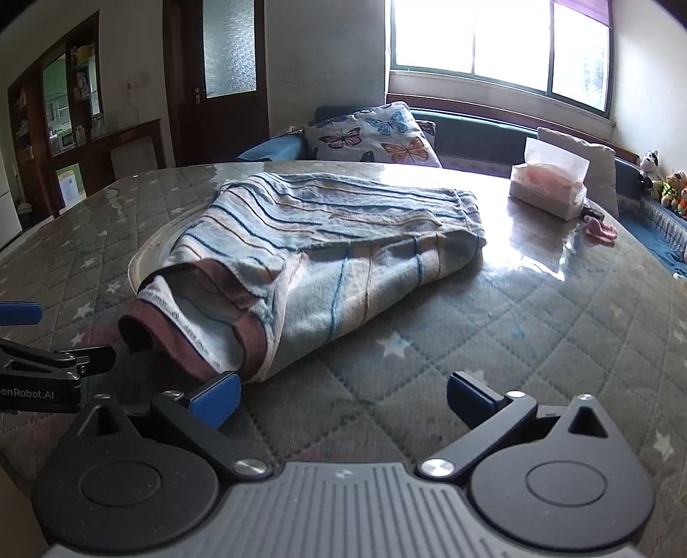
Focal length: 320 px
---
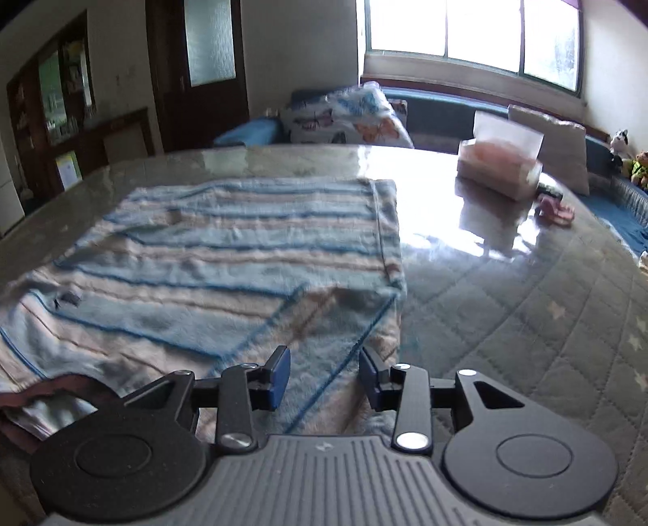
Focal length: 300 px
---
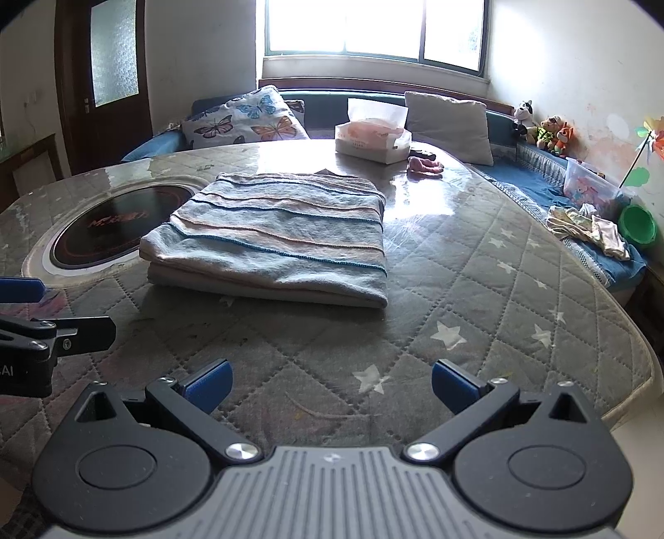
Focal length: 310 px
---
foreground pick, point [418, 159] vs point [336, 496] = Point [336, 496]
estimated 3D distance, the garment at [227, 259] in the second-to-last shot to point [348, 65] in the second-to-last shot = 1.91 m
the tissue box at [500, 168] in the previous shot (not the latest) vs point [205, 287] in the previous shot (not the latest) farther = The tissue box at [500, 168] in the previous shot (not the latest)
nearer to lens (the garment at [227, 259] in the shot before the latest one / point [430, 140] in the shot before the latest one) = The garment at [227, 259] in the shot before the latest one
